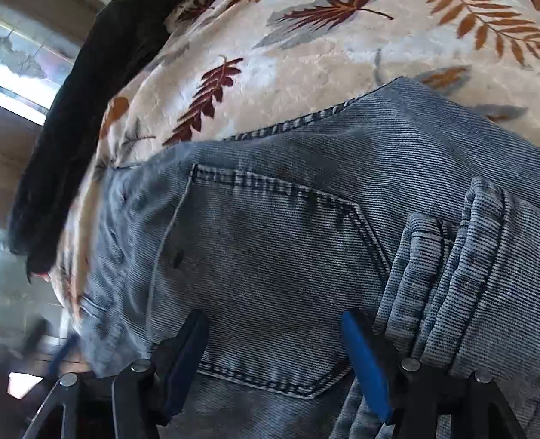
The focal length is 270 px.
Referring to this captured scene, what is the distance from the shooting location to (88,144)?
389 mm

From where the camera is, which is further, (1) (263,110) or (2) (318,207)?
(1) (263,110)

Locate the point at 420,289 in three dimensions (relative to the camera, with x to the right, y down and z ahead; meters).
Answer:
(0.058, 0.026, 0.087)

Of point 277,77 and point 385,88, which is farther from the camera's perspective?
point 277,77

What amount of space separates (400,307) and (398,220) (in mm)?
38

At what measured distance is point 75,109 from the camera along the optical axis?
1.192 feet

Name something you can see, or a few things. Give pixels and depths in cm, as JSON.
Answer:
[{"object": "grey-blue denim pants", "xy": [311, 241], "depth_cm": 11.8}, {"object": "cream leaf-print blanket", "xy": [353, 48], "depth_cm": 17.1}, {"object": "black garment", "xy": [96, 112], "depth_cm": 38.8}]

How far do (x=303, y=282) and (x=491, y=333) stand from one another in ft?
0.27

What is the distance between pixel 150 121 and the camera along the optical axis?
0.28 metres

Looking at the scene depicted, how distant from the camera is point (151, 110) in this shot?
11.00 inches

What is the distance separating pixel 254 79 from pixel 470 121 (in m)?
0.18

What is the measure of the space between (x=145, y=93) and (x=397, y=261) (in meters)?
0.33

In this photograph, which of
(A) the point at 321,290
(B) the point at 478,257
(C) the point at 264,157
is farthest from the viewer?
(C) the point at 264,157

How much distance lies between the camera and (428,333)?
8.0 cm

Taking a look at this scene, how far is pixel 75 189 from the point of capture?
384mm

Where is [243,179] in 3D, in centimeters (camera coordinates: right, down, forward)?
(-1.3, -2.0, 13.5)

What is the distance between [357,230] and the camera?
113mm

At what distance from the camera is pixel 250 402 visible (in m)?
0.11
